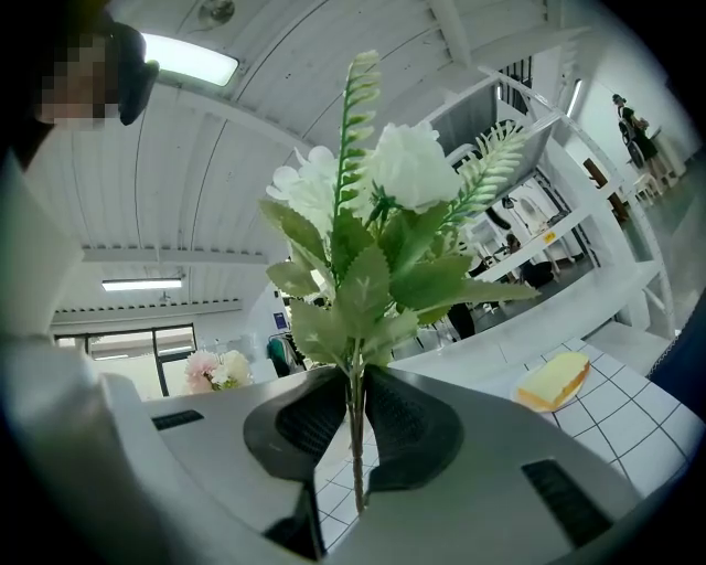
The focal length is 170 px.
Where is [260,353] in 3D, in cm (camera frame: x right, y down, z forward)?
(-207.6, 152.4, 320.3)

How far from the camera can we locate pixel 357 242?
0.10 meters

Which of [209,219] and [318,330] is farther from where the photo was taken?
[209,219]

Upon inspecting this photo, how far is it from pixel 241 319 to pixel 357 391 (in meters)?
4.26

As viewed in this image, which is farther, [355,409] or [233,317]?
[233,317]

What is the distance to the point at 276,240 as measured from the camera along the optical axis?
2530mm

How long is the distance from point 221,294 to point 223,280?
21.41 inches

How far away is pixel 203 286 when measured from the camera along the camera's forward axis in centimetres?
250.9

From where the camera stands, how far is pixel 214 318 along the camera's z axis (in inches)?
115.99

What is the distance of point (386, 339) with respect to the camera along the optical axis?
0.318 feet

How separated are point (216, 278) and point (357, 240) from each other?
11.598 feet

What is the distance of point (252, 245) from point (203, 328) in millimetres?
2121

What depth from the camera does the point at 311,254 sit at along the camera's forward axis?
0.325ft

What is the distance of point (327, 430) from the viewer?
81mm

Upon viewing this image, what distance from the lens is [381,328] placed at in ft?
0.32

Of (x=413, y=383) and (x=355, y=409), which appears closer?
(x=413, y=383)

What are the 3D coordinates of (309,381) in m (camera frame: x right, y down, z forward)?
(-0.025, 0.053, 0.081)

